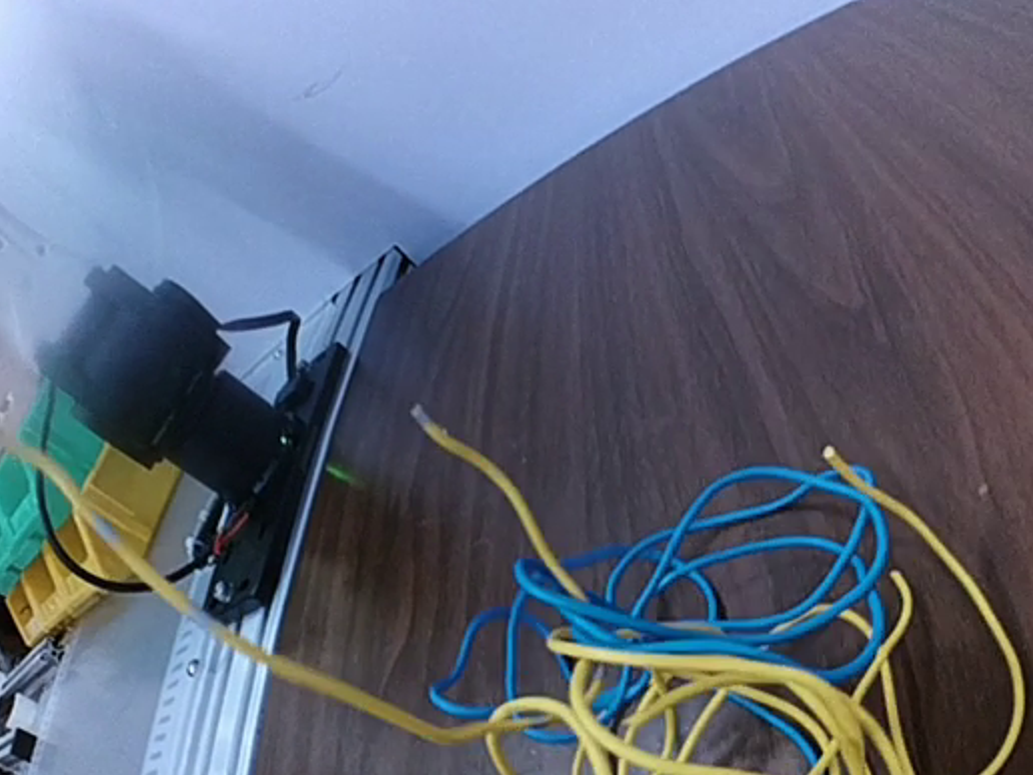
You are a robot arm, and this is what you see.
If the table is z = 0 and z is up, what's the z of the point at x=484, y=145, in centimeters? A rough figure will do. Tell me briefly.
It's 2 cm up.

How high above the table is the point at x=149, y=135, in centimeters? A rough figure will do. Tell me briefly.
It's 22 cm up.

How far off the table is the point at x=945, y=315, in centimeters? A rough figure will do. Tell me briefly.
Its height is 0 cm.

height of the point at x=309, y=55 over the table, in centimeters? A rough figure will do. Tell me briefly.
It's 16 cm up.

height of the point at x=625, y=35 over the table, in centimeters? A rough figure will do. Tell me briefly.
Its height is 3 cm.

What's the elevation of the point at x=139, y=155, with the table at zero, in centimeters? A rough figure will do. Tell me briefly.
It's 21 cm up.

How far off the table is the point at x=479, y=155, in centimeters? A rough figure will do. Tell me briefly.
It's 2 cm up.

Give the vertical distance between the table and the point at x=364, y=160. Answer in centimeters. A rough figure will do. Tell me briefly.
Its height is 7 cm.

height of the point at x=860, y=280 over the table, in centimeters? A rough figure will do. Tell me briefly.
It's 0 cm up.

